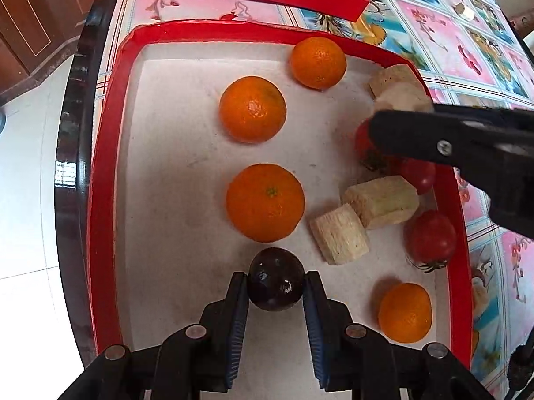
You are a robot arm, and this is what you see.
- Working right-to-left across the frame, which of the pale sugarcane chunk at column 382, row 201 and the dark fruit at column 274, row 285 gets handled last, the dark fruit at column 274, row 285 or the pale sugarcane chunk?
- The dark fruit
- With scissors working up from the picture's bottom, which of the dark fruit at column 274, row 285 or the orange at column 265, row 197 do they reach first?
- The dark fruit
- Sorting the dark fruit at column 274, row 285 and the orange at column 265, row 197 by pixel row counted from the top, largest first, which ends up first in the list: the dark fruit at column 274, row 285 or the orange at column 265, row 197?
- The dark fruit
- Which way would a fan aimed from the orange at column 265, row 197 at the pale sugarcane chunk push the air, left or right as seen by the camera?
- Right
